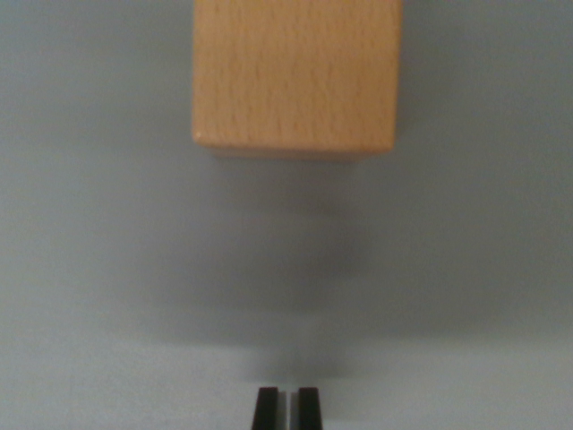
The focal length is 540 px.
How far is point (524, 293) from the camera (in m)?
0.165
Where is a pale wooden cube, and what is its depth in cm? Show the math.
Pixel: (295, 76)
Edges: (192, 77), (397, 77)
Size in the image = 397 - 192 = 205 px
Physical size: about 4.3 cm
Distance from the camera = focal length * physical size / size in the image = 540 * 4.3 / 205 = 11.3 cm
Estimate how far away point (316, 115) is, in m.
0.117
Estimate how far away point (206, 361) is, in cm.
16.1
